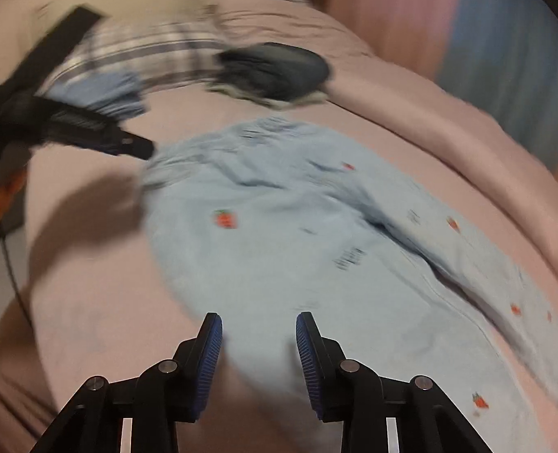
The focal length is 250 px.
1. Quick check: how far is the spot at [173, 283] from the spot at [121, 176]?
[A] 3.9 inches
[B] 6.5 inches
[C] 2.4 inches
[B] 6.5 inches
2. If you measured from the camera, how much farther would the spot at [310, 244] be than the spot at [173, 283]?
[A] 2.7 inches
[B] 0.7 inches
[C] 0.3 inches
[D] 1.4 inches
[D] 1.4 inches
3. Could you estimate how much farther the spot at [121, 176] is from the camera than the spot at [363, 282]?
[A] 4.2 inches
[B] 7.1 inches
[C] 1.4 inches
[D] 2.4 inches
[D] 2.4 inches
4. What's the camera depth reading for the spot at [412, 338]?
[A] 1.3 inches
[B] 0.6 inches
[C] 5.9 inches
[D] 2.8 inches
[C] 5.9 inches
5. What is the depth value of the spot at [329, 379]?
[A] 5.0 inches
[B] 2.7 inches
[B] 2.7 inches
